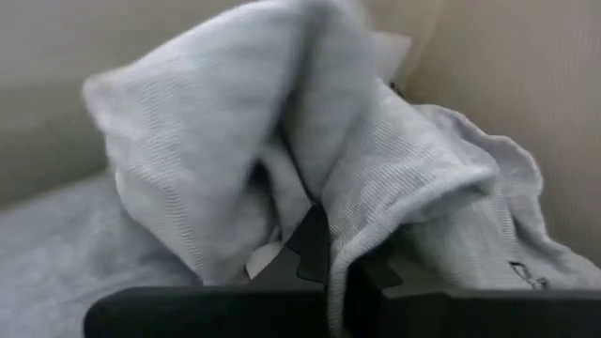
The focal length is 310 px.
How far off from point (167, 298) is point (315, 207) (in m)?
0.073

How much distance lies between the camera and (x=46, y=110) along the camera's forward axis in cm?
13.5

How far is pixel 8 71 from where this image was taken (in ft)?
0.382

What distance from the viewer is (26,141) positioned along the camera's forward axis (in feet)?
0.483

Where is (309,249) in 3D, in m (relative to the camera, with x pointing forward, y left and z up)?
(0.074, -0.002, -0.019)

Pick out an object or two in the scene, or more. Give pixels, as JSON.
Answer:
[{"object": "grey garment", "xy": [208, 161]}]

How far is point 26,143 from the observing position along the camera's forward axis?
0.148 m

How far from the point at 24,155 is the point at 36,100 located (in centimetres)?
4.2

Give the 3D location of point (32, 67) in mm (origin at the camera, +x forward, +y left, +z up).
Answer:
(117, 105, 40)

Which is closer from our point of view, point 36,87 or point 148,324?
point 148,324

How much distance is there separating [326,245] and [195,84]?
5.6 cm

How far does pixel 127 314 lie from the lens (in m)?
0.035

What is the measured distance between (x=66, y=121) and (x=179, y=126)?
0.323 feet

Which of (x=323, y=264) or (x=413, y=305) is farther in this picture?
(x=323, y=264)

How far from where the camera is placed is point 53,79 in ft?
0.407

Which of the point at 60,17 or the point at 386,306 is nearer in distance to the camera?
the point at 386,306

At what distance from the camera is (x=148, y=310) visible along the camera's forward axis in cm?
3.5

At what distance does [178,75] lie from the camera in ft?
0.274
